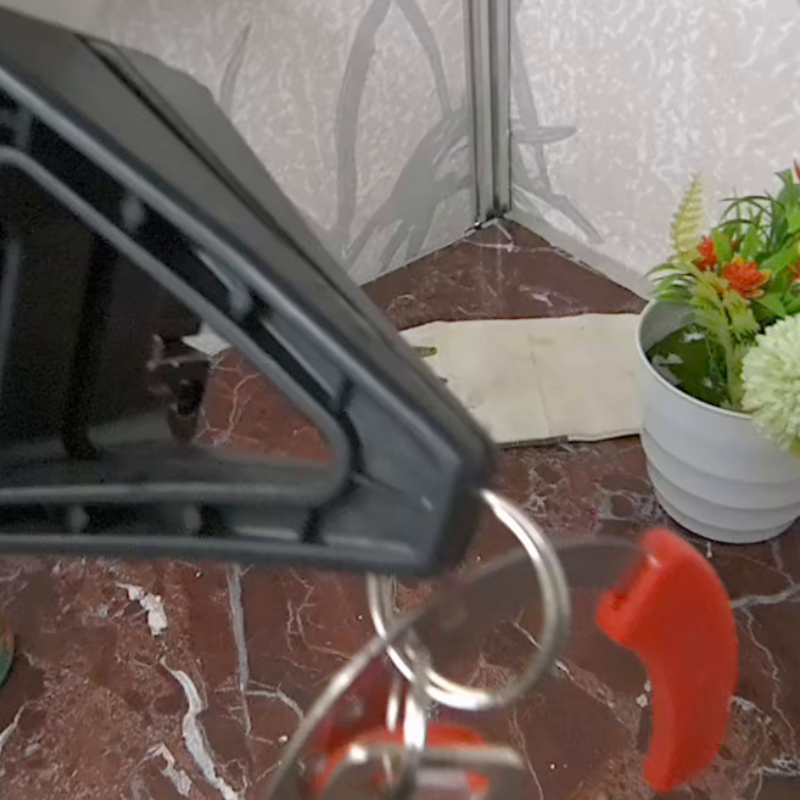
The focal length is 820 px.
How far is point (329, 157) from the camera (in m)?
0.791
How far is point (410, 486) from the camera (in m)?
0.088
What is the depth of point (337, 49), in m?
0.744
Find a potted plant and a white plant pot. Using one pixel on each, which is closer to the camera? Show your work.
Potted plant: at (768, 365), depth ≈ 39.2 cm
White plant pot: at (736, 487), depth ≈ 47.0 cm
Compare the depths: 39.2 < 47.0
Closer: potted plant
